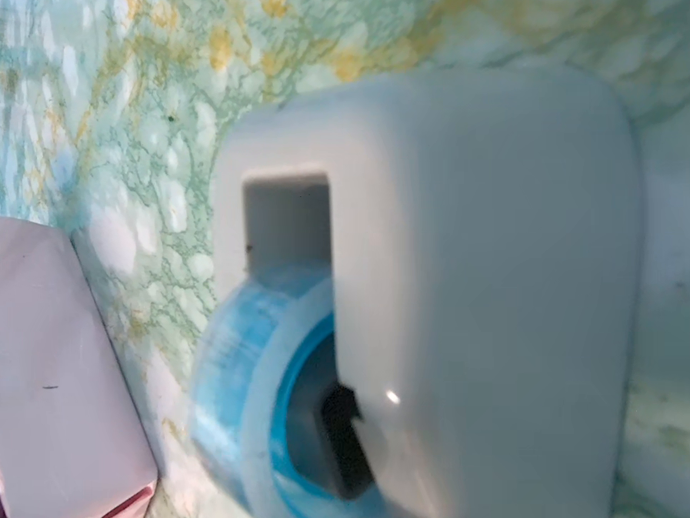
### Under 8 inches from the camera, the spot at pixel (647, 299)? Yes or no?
Yes

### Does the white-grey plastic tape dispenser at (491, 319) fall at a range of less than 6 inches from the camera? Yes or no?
Yes

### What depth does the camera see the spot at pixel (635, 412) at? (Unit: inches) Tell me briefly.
3.6 inches or so.

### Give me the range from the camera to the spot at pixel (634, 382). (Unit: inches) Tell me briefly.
Maybe 3.6 inches.

